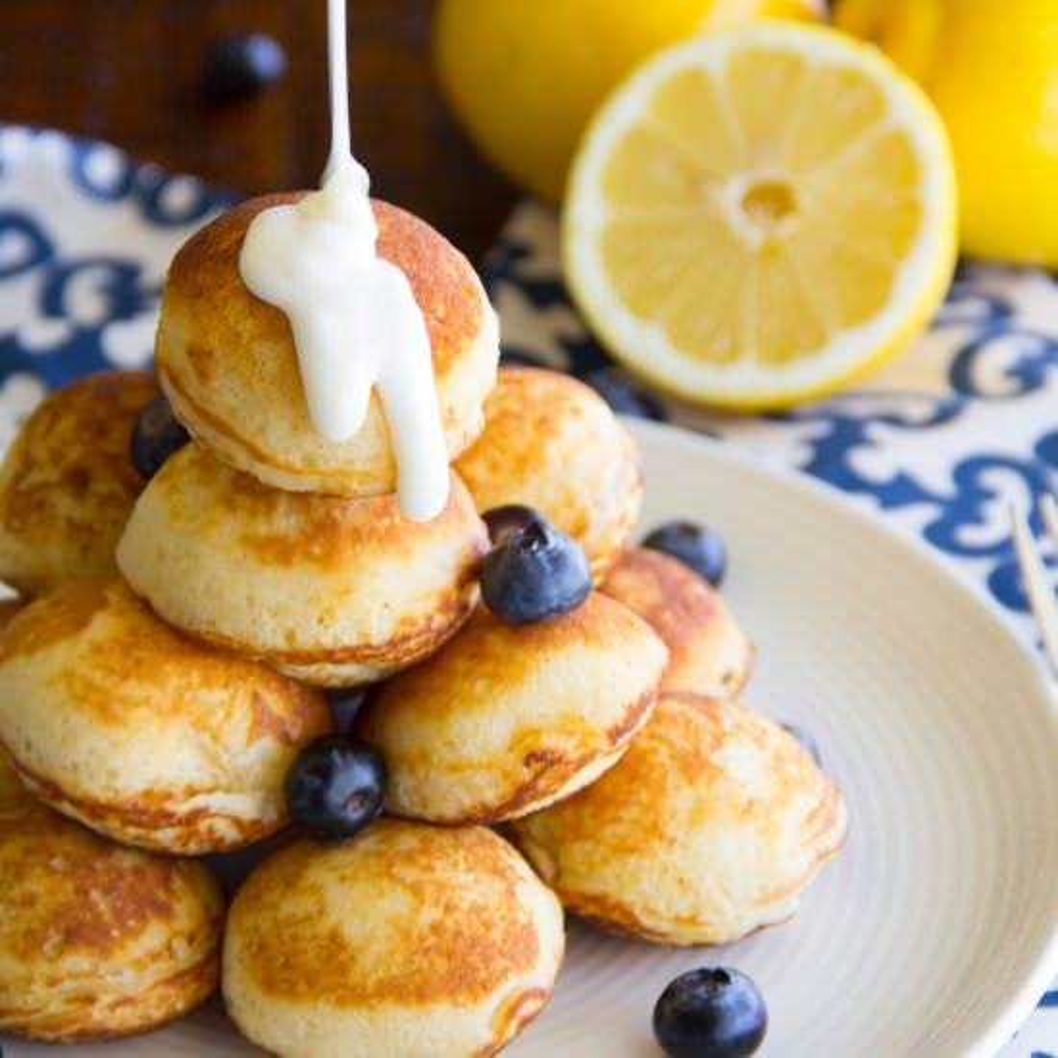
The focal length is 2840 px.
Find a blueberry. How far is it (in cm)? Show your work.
Pixel: (535, 574)
Endpoints: (483, 595), (583, 554)
Span in the image = sqrt((583 - 483)**2 + (595 - 554)**2) = 108 px
Physical span ~ 1.3 cm
Depth = focal length * physical span / span in the image = 2840 * 1.3 / 108 = 34.2 cm
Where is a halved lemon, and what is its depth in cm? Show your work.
Pixel: (762, 214)
Endpoints: (581, 306), (939, 125)
Span in the image = sqrt((939 - 581)**2 + (306 - 125)**2) = 401 px
Physical span ~ 7.1 cm
Depth = focal length * physical span / span in the image = 2840 * 7.1 / 401 = 50.3 cm
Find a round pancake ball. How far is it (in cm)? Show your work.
Pixel: (302, 572)
Endpoints: (122, 537), (476, 599)
Span in the image = sqrt((476 - 122)**2 + (599 - 537)**2) = 359 px
Physical span ~ 4.2 cm
Depth = focal length * physical span / span in the image = 2840 * 4.2 / 359 = 33.2 cm
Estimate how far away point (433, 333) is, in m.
0.324
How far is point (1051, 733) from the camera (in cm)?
39.0
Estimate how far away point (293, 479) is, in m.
0.325
